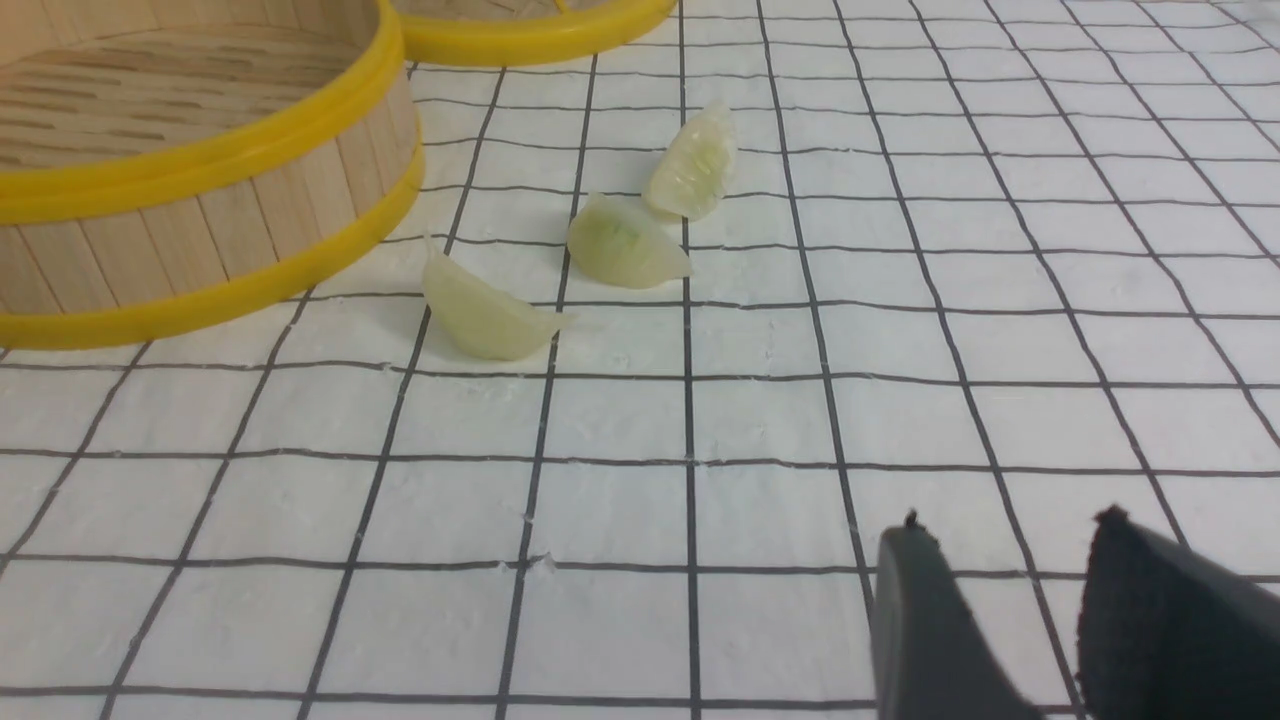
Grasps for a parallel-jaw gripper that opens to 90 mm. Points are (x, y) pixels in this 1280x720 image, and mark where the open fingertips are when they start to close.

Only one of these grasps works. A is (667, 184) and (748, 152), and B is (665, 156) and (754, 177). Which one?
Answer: B

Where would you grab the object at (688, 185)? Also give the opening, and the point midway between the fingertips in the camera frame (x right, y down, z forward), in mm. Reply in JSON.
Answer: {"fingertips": [[649, 146], [778, 182]], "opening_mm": 66, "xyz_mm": [25, -98, 419]}

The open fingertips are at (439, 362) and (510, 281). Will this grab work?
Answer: Yes

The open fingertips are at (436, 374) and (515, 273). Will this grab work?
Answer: Yes

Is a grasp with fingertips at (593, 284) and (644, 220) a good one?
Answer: Yes

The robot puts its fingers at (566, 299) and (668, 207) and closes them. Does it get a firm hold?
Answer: Yes

